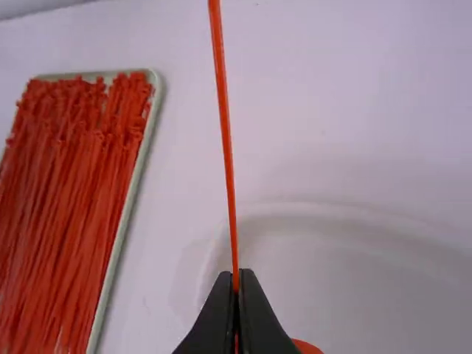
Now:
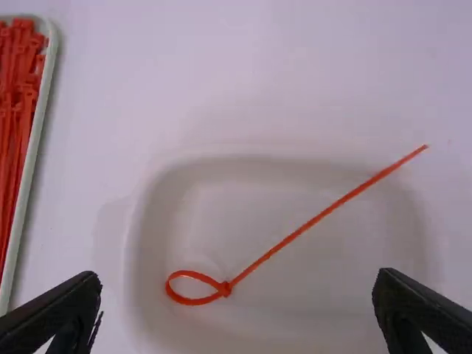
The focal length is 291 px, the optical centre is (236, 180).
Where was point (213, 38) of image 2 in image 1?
[297, 89]
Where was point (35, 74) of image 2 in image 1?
[143, 118]
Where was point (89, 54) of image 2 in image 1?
[186, 101]
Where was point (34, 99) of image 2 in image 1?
[140, 141]
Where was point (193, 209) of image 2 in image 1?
[265, 256]
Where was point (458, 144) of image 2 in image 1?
out of view
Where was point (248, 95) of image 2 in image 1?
[329, 147]
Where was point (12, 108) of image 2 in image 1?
[124, 146]
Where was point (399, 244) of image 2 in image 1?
out of view
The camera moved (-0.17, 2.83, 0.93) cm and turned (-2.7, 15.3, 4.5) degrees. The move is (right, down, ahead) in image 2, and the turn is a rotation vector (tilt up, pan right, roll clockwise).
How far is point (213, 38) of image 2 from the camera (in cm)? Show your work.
In image 1: (297, 89)
Lens distortion: small
Corrected for the turn = (297, 89) rotated by (2.7, -15.3, -4.5) degrees = (211, 74)
Parallax in y = 74 − 38 = 36 px
Pixels from centre = 74 − 180 = -106 px
Depth = (focal length × move down − pixels from centre × move ahead) ÷ parallax = (291 × 2.83 − (-106) × 0.93) ÷ 36 = (823.53 − (-98.58)) ÷ 36 = 922.11 ÷ 36 = 25.6 cm
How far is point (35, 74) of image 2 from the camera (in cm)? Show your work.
In image 1: (143, 118)
Lens distortion: small
Corrected for the turn = (143, 118) rotated by (2.7, -15.3, -4.5) degrees = (39, 106)
Parallax in y = 106 − 74 = 32 px
Pixels from centre = 106 − 180 = -74 px
Depth = (focal length × move down − pixels from centre × move ahead) ÷ parallax = (291 × 2.83 − (-74) × 0.93) ÷ 32 = (823.53 − (-68.82)) ÷ 32 = 892.35 ÷ 32 = 27.9 cm
